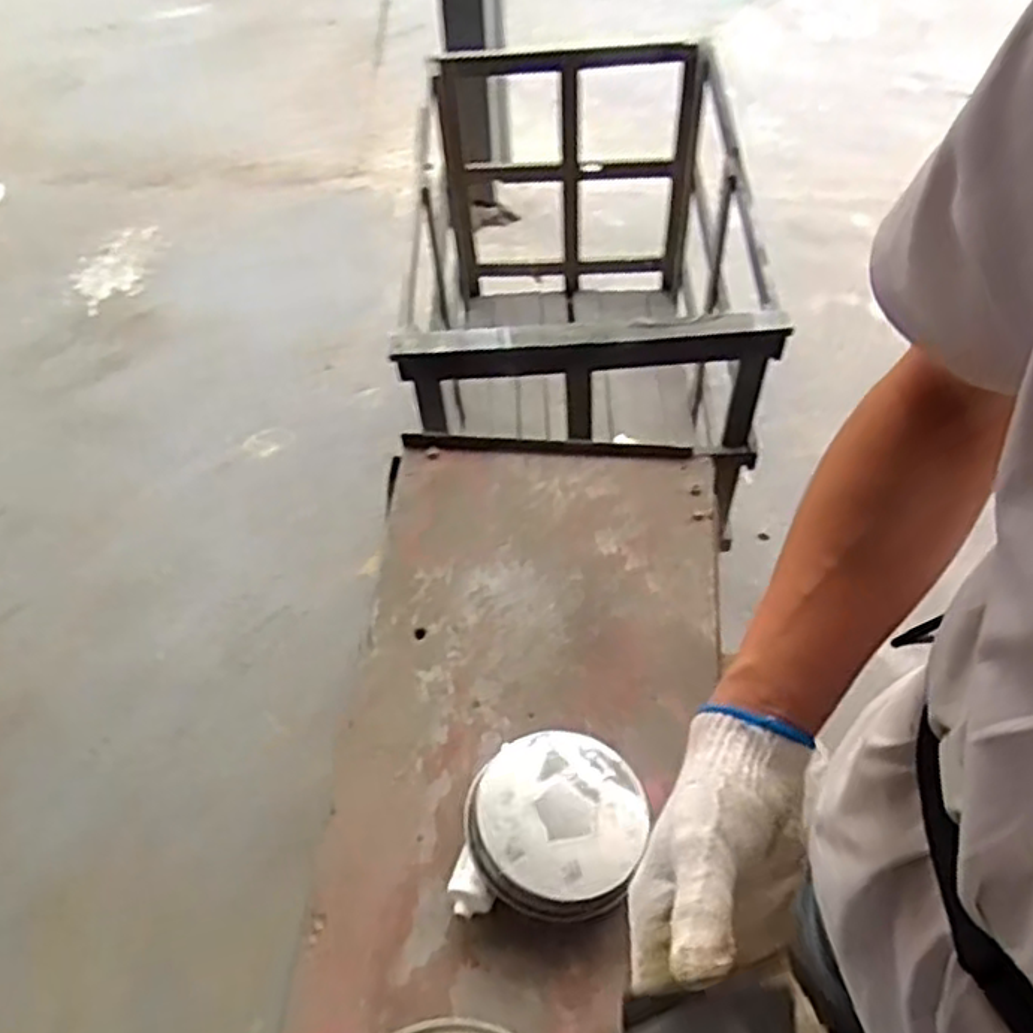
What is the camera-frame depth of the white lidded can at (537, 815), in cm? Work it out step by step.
Opposite edges: (463, 823), (651, 823)
Real span parallel to the image plane ~ 14.5 cm
Span in pixels = 651 - 463 = 188 px
Focal length ~ 920 px
Distance from the camera = focal length * real span / span in pixels = 920 * 14.5 / 188 = 71.0 cm
